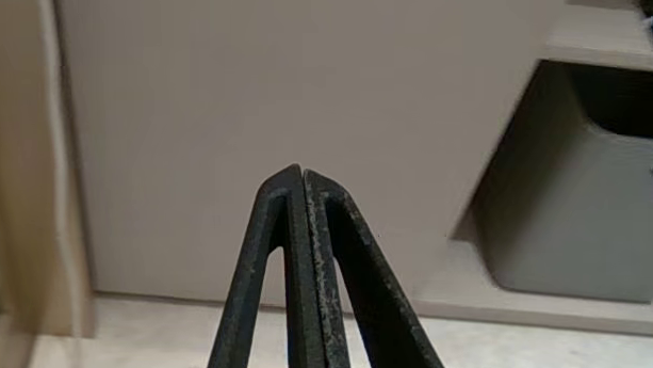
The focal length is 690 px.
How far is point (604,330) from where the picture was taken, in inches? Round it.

about 38 in

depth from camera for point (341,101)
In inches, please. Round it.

about 25 in

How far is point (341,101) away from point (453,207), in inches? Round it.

about 8 in

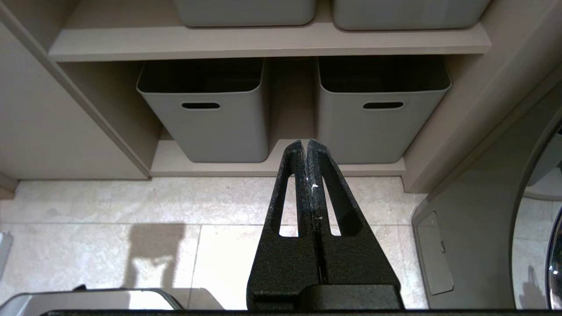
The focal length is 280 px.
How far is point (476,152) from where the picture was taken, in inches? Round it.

about 20 in

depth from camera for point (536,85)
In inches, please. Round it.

about 16 in

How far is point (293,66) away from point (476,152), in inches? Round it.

about 26 in

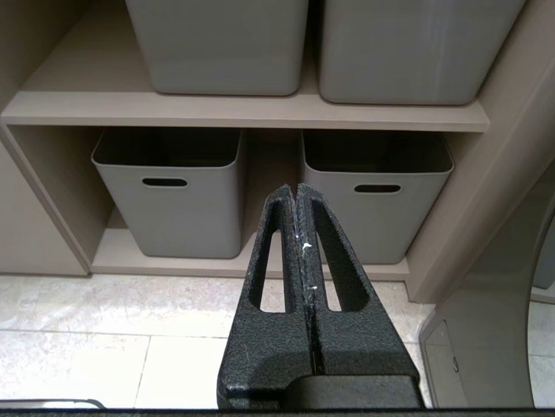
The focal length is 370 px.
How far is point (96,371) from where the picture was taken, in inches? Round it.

about 28 in

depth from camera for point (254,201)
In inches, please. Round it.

about 38 in

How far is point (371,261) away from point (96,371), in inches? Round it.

about 24 in

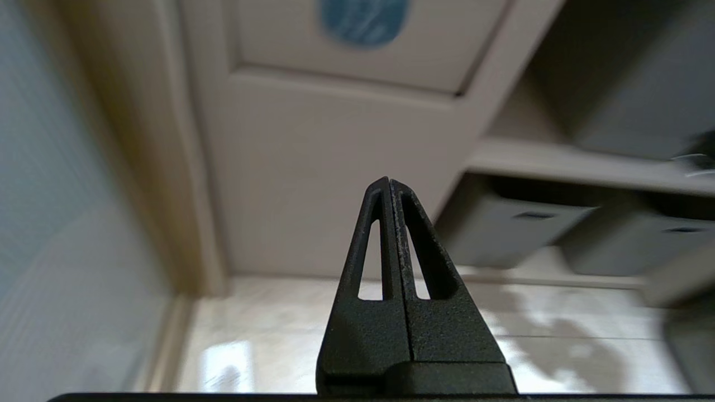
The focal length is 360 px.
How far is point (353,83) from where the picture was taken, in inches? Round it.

about 18 in

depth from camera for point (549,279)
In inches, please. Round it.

about 39 in

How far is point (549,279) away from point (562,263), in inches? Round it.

about 3 in

